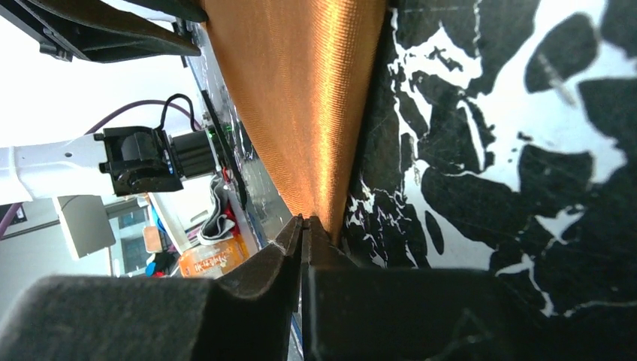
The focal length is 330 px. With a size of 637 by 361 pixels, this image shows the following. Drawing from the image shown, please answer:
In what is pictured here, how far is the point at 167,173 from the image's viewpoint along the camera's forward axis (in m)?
0.423

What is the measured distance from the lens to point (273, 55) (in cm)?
13.4

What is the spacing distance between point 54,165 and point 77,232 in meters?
0.694

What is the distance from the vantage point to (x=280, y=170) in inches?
6.77

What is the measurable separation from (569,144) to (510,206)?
0.014 metres

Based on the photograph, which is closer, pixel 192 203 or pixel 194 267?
pixel 194 267

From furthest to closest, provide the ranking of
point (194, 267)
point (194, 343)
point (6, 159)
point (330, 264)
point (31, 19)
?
point (194, 267), point (6, 159), point (31, 19), point (330, 264), point (194, 343)

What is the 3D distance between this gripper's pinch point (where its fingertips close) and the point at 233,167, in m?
0.283

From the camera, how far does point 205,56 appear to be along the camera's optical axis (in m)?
0.365

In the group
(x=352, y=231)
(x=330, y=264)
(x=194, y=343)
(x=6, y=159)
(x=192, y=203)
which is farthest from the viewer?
(x=192, y=203)

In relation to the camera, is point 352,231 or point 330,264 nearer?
point 330,264

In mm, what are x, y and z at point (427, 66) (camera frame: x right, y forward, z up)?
(20, 60, 22)

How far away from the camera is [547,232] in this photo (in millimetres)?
48

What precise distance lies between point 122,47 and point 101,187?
0.225m

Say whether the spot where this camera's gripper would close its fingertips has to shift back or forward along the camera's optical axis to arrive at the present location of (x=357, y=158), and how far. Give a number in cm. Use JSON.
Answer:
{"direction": "back", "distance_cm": 5.2}

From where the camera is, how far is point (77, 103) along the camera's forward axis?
0.614m

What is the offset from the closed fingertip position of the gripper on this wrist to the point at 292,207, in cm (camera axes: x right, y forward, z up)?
(-0.6, 1.6, 0.5)

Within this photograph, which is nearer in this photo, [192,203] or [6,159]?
[6,159]

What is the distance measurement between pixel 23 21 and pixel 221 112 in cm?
20.1

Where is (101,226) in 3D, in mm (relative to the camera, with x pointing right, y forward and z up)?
(-695, 1032, -135)

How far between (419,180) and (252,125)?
0.461 feet

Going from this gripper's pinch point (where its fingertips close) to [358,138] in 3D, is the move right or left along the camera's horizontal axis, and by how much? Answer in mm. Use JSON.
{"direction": "right", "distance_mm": 19}

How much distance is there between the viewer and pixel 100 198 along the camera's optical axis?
41.74 inches

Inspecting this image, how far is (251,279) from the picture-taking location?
0.076m

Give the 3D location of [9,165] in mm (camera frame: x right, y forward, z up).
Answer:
(-331, 344, 20)

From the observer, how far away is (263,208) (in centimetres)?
30.1

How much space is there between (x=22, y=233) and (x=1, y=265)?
0.290 meters
